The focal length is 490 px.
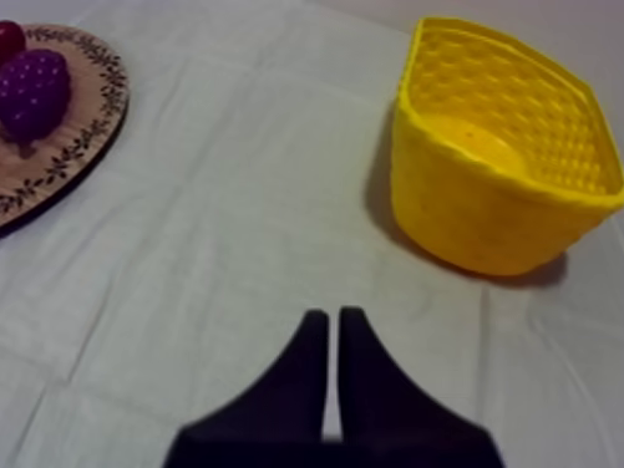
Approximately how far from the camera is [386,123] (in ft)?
1.43

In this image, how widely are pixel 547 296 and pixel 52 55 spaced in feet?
1.47

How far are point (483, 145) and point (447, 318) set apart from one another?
0.21 meters

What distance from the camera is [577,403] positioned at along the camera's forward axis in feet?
0.94

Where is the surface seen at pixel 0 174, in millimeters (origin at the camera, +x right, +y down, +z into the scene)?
(-233, -44, 305)

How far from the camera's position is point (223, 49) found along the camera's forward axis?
46.5cm

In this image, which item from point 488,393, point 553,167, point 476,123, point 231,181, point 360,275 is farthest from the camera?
point 476,123

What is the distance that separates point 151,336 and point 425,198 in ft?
0.61

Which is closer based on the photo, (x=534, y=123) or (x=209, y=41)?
(x=534, y=123)

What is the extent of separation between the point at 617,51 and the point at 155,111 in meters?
0.56

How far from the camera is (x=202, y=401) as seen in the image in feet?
0.81

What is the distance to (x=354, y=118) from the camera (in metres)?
0.43

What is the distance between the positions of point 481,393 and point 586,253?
0.19 metres

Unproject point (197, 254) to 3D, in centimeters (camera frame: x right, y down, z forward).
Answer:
(-7.4, 1.3, 30.6)

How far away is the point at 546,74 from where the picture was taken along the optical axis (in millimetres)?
397

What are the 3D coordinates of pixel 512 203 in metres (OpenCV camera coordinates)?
(0.118, -0.018, 0.269)

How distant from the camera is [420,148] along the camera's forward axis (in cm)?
27.8

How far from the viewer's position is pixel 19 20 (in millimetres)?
443

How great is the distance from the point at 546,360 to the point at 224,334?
0.22 meters

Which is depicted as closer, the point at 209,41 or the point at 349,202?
the point at 349,202

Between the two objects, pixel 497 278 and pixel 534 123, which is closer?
pixel 497 278

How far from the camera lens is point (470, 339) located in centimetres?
30.5

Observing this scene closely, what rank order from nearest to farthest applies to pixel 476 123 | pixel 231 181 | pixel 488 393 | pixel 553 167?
1. pixel 488 393
2. pixel 231 181
3. pixel 553 167
4. pixel 476 123
